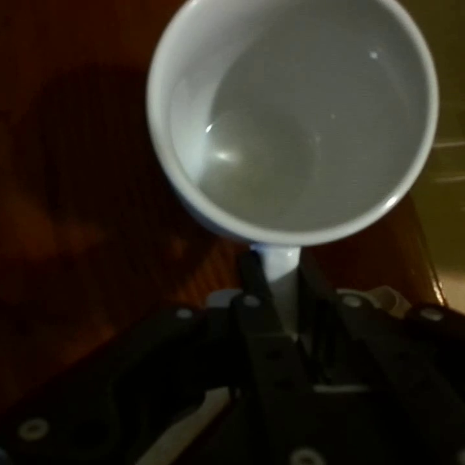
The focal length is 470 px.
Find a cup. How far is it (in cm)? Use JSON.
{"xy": [316, 103], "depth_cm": 17.3}
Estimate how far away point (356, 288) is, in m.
0.239
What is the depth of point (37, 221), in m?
0.278
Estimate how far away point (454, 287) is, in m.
0.378
